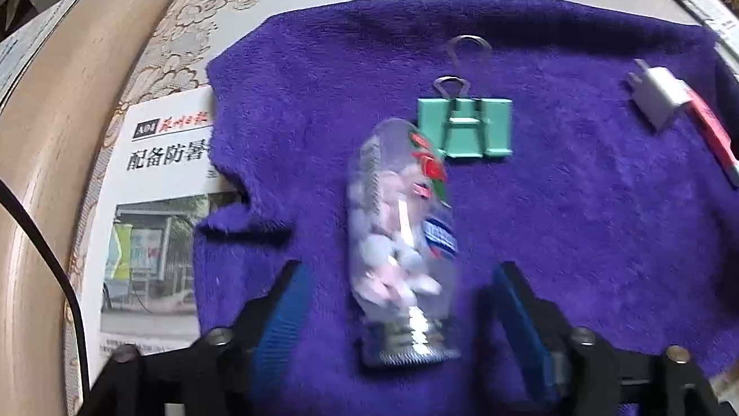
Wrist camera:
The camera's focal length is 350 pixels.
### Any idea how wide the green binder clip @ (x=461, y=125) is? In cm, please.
Roughly 4.2 cm

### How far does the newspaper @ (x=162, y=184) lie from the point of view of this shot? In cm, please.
Roughly 15.3 cm

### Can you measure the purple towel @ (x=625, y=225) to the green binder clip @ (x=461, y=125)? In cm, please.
Roughly 9.2 cm

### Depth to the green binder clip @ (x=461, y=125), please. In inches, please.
Roughly 5.9 in

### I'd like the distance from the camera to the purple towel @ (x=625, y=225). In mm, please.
Roughly 140 mm

